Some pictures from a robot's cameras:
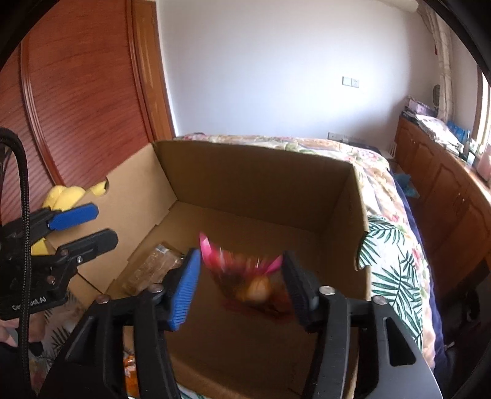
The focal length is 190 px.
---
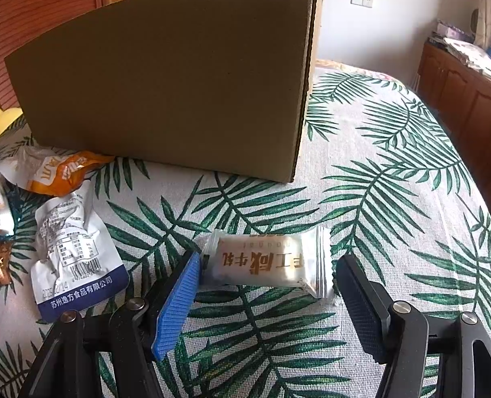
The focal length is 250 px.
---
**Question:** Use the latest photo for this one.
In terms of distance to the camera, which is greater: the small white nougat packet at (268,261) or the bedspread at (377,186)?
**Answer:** I'd go with the bedspread.

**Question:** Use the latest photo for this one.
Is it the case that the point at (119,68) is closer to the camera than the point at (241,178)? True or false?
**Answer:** true

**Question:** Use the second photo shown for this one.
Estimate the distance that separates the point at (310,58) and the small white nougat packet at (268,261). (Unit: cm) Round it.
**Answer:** Roughly 9cm.

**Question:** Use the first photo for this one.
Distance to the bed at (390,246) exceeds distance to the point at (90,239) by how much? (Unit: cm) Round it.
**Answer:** 12cm behind.

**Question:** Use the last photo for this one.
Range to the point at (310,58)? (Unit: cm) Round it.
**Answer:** 10cm, roughly.

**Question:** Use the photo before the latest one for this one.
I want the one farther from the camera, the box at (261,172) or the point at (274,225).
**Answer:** The farther one is the point at (274,225).

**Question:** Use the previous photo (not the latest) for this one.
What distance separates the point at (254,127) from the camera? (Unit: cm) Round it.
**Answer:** Looks like 189cm.

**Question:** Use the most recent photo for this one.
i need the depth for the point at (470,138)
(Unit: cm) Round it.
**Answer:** 94cm from the camera.

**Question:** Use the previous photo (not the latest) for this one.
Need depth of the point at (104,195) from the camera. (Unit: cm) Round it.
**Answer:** 21cm.

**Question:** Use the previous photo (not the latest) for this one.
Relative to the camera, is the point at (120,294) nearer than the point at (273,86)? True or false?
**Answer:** true

